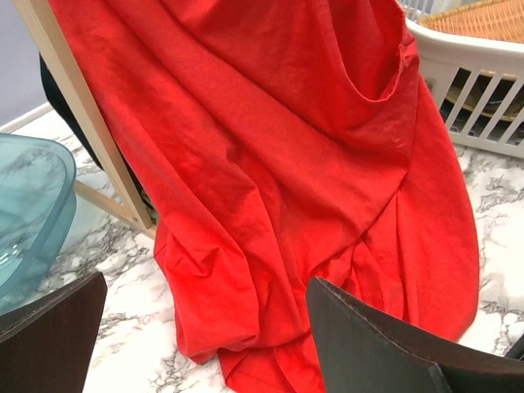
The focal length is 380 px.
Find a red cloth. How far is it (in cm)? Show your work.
Position in the image: (276, 125)
Opposite edges: (162, 220), (439, 118)
Size in the image = √((439 − 162)² + (220 − 118)²) = 295 px
Real size ≈ 30.4 cm
Distance = focal length × real size / size in the image = 380 × 30.4 / 295 = 39.2 cm
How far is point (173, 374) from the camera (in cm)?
40.3
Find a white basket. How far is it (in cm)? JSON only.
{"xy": [472, 75], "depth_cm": 42.4}
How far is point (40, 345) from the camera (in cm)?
10.1
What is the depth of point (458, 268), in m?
0.40
